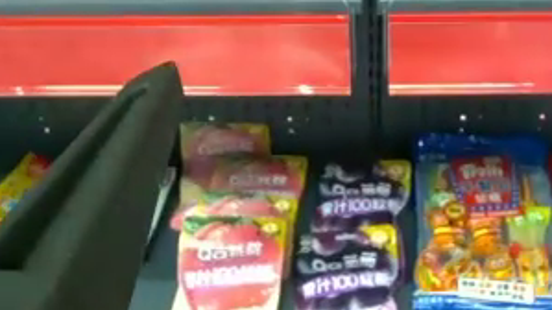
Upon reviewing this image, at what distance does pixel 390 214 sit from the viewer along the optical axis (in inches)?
25.68

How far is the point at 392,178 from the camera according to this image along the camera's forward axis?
68.4cm

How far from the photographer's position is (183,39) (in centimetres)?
29.6

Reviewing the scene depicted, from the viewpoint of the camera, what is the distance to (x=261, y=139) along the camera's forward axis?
0.728m

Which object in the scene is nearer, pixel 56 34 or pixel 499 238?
pixel 56 34

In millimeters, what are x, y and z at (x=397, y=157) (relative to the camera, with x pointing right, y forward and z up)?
(153, 732, -4)

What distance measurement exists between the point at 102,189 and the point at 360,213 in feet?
1.897

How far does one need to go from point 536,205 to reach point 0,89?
51.8cm

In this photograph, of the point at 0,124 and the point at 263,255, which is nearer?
the point at 263,255

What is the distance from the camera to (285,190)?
682 millimetres

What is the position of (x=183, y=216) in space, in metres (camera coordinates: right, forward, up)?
(-0.094, 0.676, -0.066)

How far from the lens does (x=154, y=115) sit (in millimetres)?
117

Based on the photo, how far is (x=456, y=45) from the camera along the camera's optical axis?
0.899 feet

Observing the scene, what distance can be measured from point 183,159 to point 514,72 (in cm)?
51.3

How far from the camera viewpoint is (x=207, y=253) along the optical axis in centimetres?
63.6

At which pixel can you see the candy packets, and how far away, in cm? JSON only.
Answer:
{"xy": [338, 270], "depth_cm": 62.3}

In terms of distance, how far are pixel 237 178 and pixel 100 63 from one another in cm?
40.1
